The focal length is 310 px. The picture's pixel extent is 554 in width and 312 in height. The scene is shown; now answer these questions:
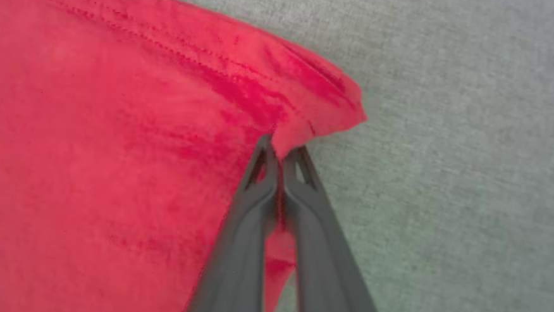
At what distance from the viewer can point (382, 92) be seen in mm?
109

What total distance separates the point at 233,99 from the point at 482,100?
0.298 feet

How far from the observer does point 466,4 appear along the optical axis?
111 millimetres

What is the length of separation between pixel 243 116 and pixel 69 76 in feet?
0.213

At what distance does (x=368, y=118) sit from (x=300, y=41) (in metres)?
0.037

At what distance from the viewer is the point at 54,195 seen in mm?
109

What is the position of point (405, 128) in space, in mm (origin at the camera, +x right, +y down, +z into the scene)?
(46, -10, 110)

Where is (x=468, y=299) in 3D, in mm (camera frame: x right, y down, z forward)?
(69, 51, 113)

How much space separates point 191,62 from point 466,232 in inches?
4.55

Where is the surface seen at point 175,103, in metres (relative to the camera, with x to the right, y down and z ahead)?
(-0.036, -0.019, 0.108)

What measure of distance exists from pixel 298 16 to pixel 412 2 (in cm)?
4.4

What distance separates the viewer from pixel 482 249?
11.2 centimetres

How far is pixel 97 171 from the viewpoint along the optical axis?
109mm

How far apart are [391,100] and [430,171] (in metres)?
0.029

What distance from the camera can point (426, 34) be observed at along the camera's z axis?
110 mm

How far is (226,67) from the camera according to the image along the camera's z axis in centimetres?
10.7

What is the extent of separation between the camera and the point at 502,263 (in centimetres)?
11.2

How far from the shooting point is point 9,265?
110 mm
